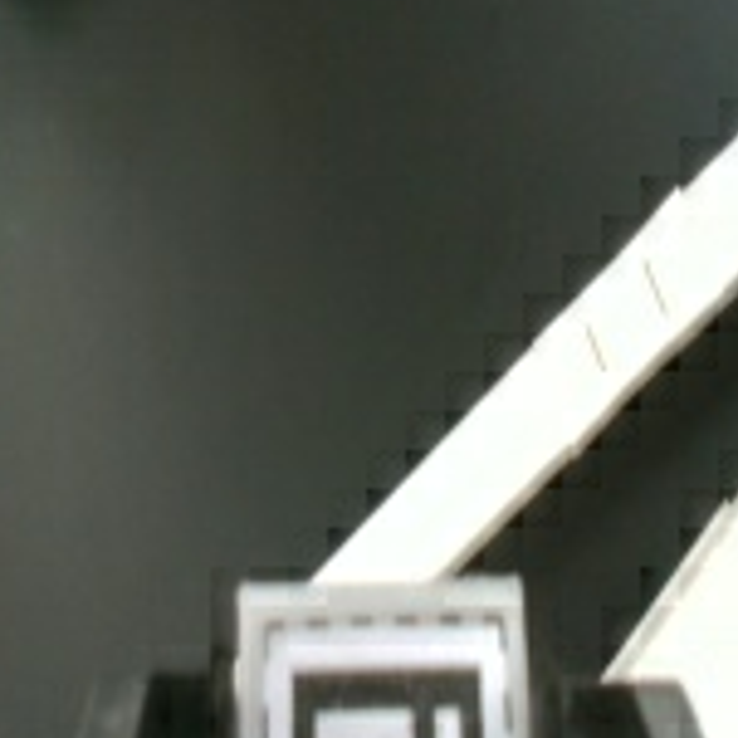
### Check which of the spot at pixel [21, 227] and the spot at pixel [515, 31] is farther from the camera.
the spot at pixel [21, 227]

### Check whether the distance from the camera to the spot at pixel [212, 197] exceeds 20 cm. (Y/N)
Y

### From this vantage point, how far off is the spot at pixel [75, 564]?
33.1 cm

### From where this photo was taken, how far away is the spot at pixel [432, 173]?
29.8 cm

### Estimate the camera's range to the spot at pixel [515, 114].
29.0 cm

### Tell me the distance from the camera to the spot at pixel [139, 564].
32.2 cm

